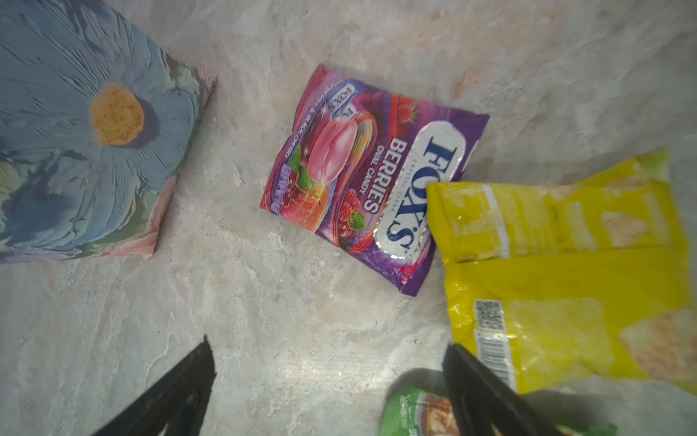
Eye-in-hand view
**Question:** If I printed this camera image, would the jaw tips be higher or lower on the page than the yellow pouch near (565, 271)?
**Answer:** lower

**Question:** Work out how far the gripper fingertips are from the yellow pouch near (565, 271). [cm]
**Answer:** 13.7 cm

